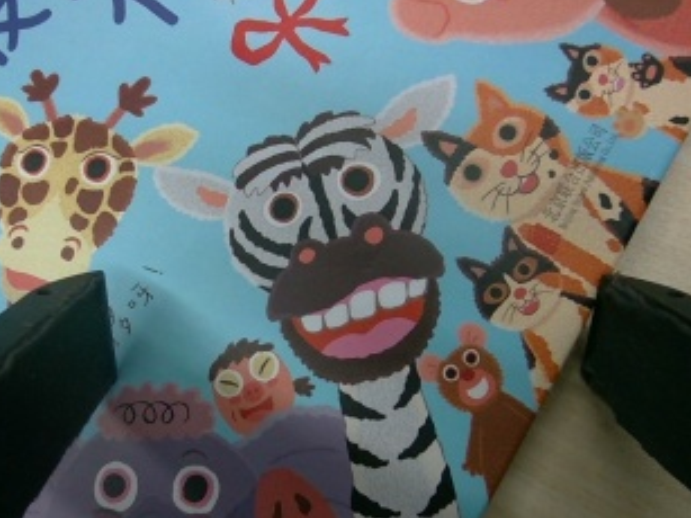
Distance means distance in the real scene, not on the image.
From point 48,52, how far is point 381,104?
3.05 inches

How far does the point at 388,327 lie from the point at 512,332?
2.1 centimetres

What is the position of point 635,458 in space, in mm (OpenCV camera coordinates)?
(53, 37, 95)

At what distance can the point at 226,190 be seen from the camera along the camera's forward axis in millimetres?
95

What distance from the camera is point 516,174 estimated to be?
9.3 centimetres

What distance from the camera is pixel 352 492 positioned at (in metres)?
0.082

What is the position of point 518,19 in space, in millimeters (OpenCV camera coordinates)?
(34, -48, 100)

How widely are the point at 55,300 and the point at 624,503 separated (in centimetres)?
10.4

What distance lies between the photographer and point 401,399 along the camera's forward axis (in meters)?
0.085

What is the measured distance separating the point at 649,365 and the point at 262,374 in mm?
60

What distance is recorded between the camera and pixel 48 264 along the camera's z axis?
96 millimetres

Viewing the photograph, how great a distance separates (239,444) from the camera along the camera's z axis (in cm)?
8.6

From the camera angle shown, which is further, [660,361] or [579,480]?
[579,480]

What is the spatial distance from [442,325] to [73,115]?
0.290 ft

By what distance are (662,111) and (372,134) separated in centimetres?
5.3

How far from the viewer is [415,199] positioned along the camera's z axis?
9.3 centimetres

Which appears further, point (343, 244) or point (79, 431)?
point (343, 244)

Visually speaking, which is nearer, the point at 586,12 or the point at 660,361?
the point at 660,361

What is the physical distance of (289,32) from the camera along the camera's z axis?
102 millimetres

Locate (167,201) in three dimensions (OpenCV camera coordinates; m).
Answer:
(-0.036, -0.012, 0.096)

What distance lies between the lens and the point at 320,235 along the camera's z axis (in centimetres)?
9.2
